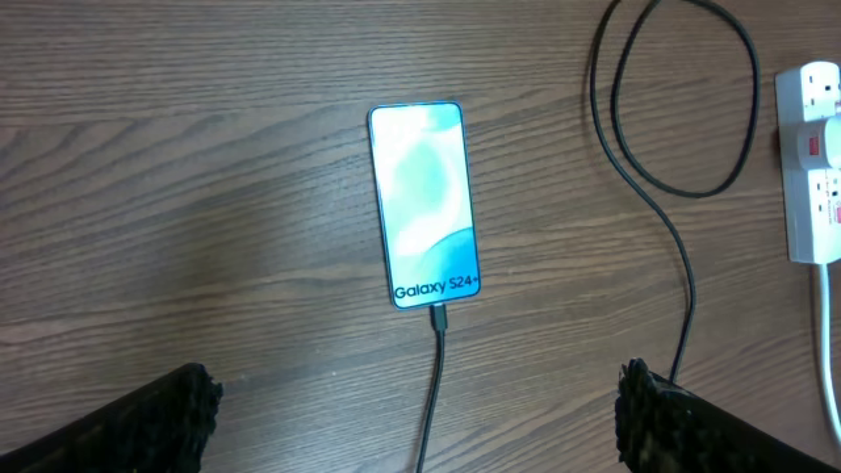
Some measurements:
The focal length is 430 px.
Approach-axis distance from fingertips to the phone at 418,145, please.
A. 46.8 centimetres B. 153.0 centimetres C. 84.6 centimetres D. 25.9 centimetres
D
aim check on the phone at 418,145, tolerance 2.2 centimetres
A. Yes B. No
A
